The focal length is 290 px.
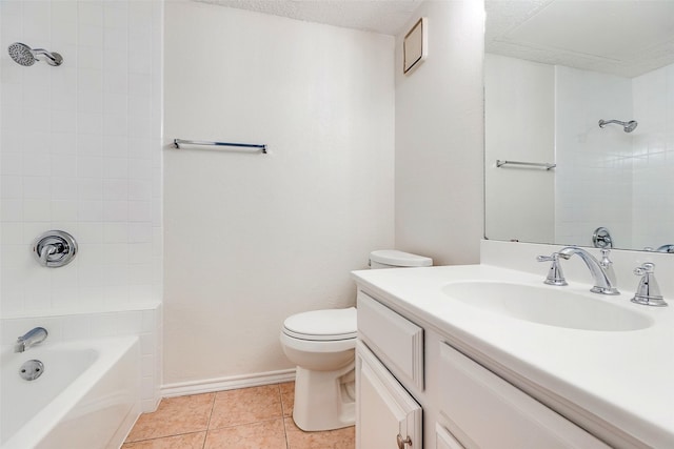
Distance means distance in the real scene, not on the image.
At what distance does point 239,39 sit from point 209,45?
0.57 ft

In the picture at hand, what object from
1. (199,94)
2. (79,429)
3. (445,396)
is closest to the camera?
(445,396)

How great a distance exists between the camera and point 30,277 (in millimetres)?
1415

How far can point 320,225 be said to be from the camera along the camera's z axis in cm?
181

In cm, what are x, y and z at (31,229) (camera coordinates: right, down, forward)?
(-146, 3, 141)

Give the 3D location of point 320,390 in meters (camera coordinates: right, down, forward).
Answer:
(-0.07, 0.75, 1.32)

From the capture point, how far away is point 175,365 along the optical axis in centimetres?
160

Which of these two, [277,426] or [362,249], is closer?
[277,426]

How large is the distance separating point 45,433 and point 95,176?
1.17 m

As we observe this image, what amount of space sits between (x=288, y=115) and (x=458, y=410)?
5.45 ft

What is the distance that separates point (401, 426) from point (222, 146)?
5.03ft

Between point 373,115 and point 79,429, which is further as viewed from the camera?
point 373,115

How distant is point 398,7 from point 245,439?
7.56ft

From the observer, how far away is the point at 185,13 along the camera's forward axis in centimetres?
160

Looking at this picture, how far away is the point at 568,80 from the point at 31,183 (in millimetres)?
2215

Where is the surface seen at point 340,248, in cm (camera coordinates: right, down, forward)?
(2, 15, 184)

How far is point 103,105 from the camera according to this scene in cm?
149

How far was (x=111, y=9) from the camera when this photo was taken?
1.50 m

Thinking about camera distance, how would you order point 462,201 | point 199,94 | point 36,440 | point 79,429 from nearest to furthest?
point 36,440, point 79,429, point 462,201, point 199,94

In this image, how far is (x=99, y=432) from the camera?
3.42 feet

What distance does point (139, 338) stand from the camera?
4.74 feet

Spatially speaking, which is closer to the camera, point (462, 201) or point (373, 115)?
point (462, 201)

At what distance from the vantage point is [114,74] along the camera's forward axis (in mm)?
1498
